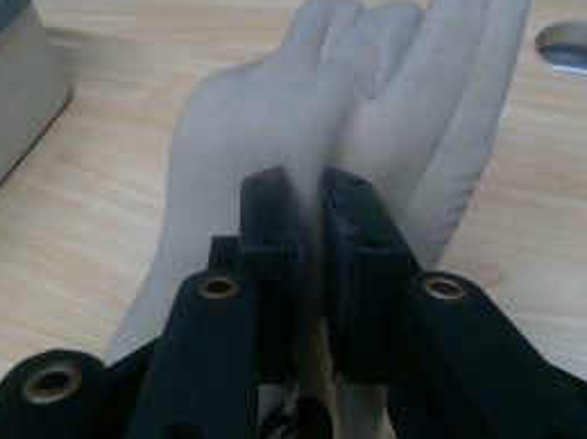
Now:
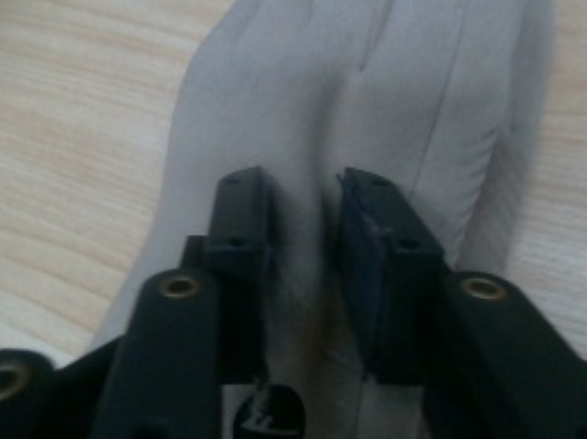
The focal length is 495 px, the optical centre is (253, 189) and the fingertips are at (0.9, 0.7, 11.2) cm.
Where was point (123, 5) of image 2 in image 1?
[146, 181]
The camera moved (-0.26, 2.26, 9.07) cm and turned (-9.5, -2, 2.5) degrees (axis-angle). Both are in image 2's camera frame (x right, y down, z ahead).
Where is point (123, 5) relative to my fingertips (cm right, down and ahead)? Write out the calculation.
Match in image 1: (146, 181)
Lens distortion: small
Corrected for the turn = (146, 181) rotated by (9.5, 2, -2.5) degrees = (160, 103)
Shift in y = 103 - 5 = 98 px
Pixels from centre = 103 - 189 = -86 px
Depth = (focal length * move down - pixels from centre * move ahead) / shift = (495 * 2.26 - (-86) * 9.07) / 98 = (1118.7 - (-780.02)) / 98 = 1898.72 / 98 = 19.4 cm
Right of the camera = (x - centre x) * depth / focal length = (123 - 253) * 19.4 / 495 = -5.1 cm
Down from the camera = (y - centre y) * depth / focal length = (5 - 189) * 19.4 / 495 = -7.2 cm
From the fingertips = (right, down, depth) - fingertips = (-5.1, -7.2, 19.4) - (0.9, 0.7, 11.2) = (-6.0, -7.9, 8.2) cm
Is that point where the fingertips would close? no
